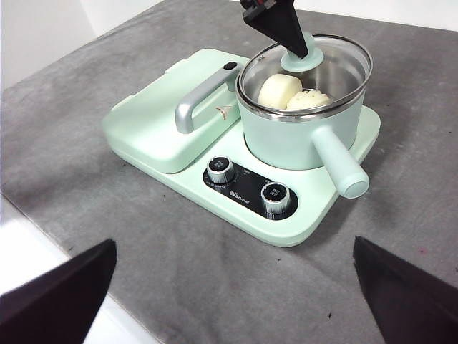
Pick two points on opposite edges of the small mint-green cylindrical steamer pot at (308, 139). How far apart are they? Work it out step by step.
Actual size ≈ 14.0 cm
Opposite edges: (240, 113), (358, 117)
Size in pixels = sqrt((358 - 240)^2 + (117 - 113)^2) = 118 px
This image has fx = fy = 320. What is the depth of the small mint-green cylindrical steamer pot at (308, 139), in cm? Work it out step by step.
Depth = focal length * actual size / size in pixels = 320 * 14.0 / 118 = 38.0 cm
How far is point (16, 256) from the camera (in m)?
0.45
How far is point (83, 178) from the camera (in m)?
0.54
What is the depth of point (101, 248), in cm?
11.2
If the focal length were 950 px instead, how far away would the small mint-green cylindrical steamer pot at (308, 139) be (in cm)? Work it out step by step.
Depth = focal length * actual size / size in pixels = 950 * 14.0 / 118 = 112.7 cm
